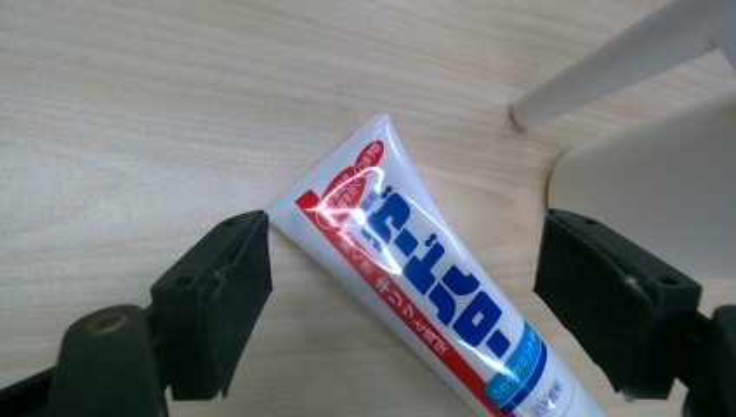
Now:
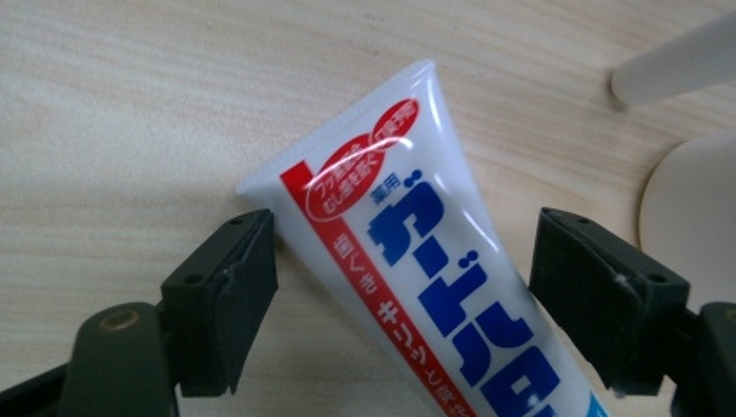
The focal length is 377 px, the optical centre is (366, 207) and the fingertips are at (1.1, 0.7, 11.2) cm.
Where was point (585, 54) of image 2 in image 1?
[492, 96]
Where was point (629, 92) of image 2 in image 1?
[526, 119]
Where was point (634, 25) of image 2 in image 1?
[521, 73]
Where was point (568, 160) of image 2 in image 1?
[491, 171]
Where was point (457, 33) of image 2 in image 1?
[401, 91]
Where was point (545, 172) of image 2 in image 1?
[477, 181]
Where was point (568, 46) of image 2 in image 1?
[479, 91]
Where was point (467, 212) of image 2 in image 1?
[425, 211]
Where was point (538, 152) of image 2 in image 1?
[470, 167]
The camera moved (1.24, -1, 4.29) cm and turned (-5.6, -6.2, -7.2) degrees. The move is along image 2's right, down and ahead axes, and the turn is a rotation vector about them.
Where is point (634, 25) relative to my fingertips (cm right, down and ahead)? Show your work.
Match in image 1: (521, 73)
Lens distortion: small
Without the rotation = (521, 73) rotated by (5.6, 6.2, 7.2) degrees = (599, 46)
Parallax in x = 599 - 634 = -35 px
Pixels from centre = 599 - 366 = 233 px
Depth = (focal length * move right - pixels from centre * move ahead) / parallax = (377 * 1.24 - 233 * 4.29) / (-35) = (467.48 - 999.57) / (-35) = -532.09 / (-35) = 15.2 cm
Right of the camera ~ 10.9 cm
Down from the camera ~ -7.5 cm
Offset = (right, down, depth) - fingertips = (10.9, -7.5, 15.2) - (1.1, 0.7, 11.2) = (9.8, -8.2, 4.0) cm
Between the fingers? no
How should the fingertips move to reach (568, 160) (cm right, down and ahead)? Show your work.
Match in image 1: (491, 171)
Lens distortion: small
Without the rotation = (491, 171) rotated by (5.6, 6.2, 7.2) degrees = (546, 151)
Parallax in x = 546 - 568 = -22 px
Pixels from centre = 546 - 366 = 180 px
Depth = (focal length * move right - pixels from centre * move ahead) / parallax = (377 * 1.24 - 180 * 4.29) / (-22) = (467.48 - 772.2) / (-22) = -304.72 / (-22) = 13.9 cm
Right of the camera = (x - centre x) * depth / focal length = (568 - 366) * 13.9 / 377 = 7.4 cm
Down from the camera = (y - centre y) * depth / focal length = (160 - 207) * 13.9 / 377 = -1.7 cm
Offset = (right, down, depth) - fingertips = (7.4, -1.7, 13.9) - (1.1, 0.7, 11.2) = (6.3, -2.4, 2.7) cm
Between the fingers? no
